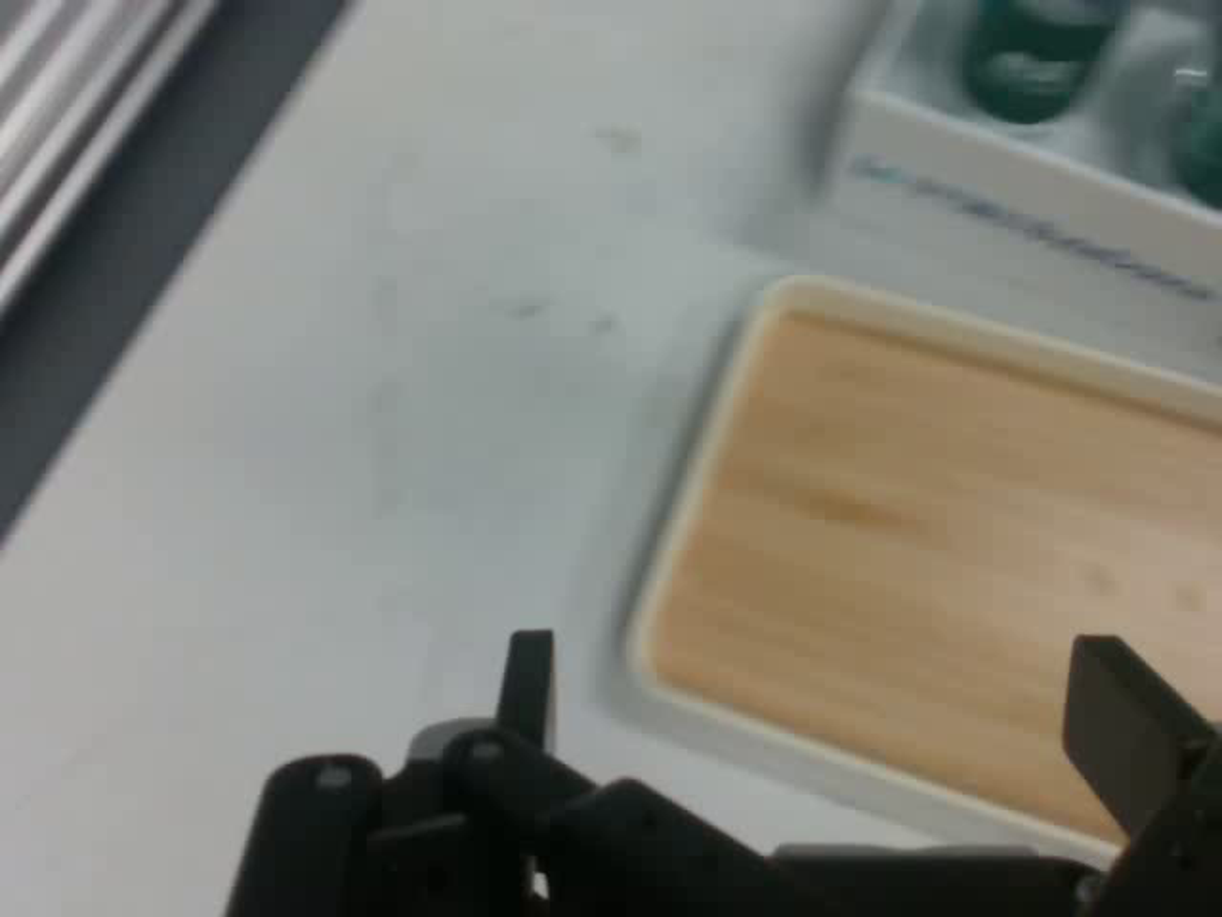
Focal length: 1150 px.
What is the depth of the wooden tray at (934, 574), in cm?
47.7
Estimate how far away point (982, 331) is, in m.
0.484
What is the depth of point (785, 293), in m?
0.493
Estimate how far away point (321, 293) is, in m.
0.504
